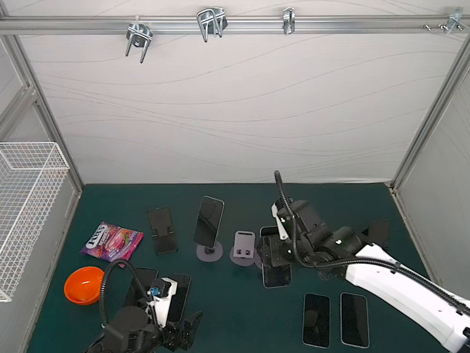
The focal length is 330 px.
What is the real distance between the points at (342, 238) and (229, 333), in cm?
45.9
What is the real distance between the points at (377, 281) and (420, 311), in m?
0.067
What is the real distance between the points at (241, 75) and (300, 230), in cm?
53.9
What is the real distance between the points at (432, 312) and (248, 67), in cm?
74.4
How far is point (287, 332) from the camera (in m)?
0.885
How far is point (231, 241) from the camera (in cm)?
99.8
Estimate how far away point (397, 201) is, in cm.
126.0
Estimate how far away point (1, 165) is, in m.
0.796
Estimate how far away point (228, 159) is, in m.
1.157
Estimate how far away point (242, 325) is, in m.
0.901
